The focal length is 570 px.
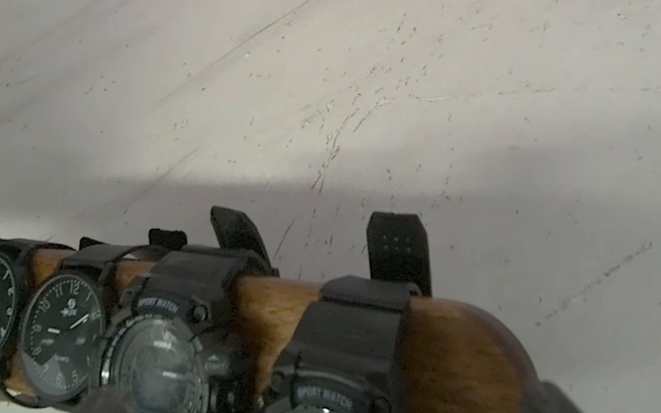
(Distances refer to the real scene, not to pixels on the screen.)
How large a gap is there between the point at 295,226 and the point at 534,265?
113mm

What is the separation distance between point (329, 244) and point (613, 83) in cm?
15.0

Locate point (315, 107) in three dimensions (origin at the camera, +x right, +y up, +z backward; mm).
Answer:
(-8, 53, -317)

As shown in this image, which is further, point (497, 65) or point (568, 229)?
point (497, 65)

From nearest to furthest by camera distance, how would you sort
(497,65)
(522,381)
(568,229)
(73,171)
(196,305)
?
(522,381), (196,305), (568,229), (497,65), (73,171)

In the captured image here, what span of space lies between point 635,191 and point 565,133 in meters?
0.04

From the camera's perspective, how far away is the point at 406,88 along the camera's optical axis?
0.30 metres

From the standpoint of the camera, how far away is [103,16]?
41.5 centimetres

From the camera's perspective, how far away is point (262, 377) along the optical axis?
18.4 cm

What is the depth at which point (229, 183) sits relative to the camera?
12.63 inches

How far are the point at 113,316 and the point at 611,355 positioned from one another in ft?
0.60

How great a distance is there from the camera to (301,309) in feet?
0.61

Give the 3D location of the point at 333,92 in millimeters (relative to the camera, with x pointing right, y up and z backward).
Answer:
(2, 61, -315)

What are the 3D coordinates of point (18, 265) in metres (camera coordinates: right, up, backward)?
(-0.121, -0.020, -0.228)

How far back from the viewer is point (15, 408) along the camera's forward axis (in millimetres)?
323

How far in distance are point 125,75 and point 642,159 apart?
31.2cm

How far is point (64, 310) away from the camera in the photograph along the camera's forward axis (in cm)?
21.4

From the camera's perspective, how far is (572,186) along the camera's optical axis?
25.4cm

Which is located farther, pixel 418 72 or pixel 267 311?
pixel 418 72

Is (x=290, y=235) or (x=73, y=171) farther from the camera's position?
(x=73, y=171)

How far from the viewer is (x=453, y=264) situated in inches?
10.33

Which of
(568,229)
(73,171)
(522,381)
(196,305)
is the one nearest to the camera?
(522,381)

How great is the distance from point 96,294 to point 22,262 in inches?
1.65
